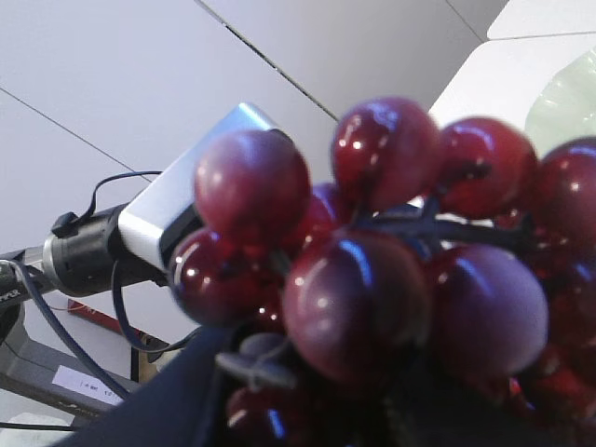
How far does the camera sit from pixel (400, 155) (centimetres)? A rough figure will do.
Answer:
roughly 9 cm
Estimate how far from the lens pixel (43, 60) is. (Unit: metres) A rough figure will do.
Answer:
roughly 1.09 m
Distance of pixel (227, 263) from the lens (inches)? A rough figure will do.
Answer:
roughly 3 in
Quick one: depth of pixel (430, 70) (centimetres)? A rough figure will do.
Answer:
roughly 140 cm
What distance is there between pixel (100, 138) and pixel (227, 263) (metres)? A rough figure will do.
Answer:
roughly 1.23 m
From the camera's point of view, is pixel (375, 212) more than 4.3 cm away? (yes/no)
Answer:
yes
